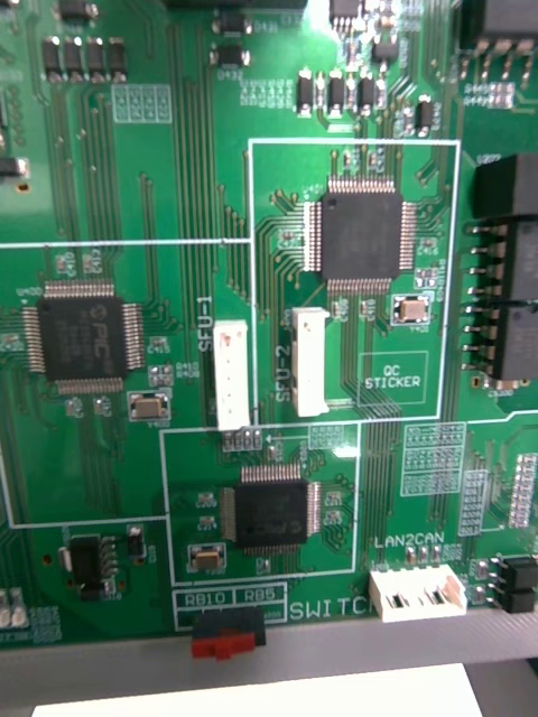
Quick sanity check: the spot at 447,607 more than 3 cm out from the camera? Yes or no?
yes

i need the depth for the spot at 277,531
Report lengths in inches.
~2.4 in

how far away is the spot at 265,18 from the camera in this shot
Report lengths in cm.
~4.7 cm

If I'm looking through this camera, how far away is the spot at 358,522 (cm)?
~6.3 cm

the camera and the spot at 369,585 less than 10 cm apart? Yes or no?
yes

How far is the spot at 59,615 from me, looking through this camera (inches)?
~2.4 in

